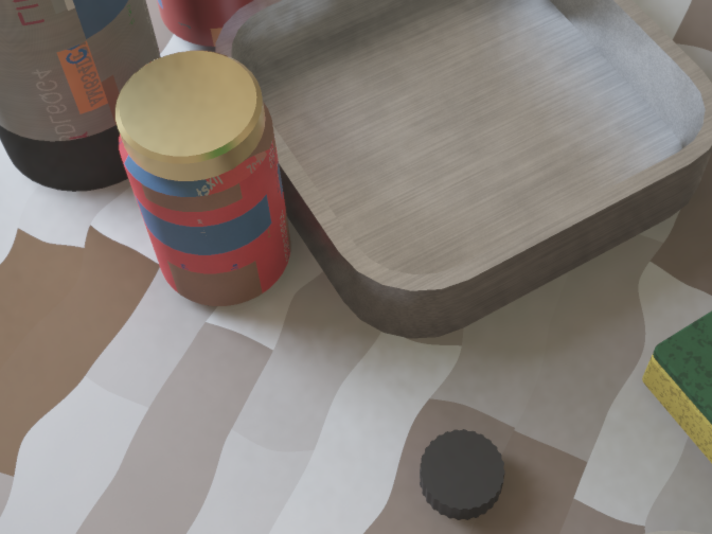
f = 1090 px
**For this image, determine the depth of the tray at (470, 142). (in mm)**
547

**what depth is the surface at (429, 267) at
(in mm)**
509

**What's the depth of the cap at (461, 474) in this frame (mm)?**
445

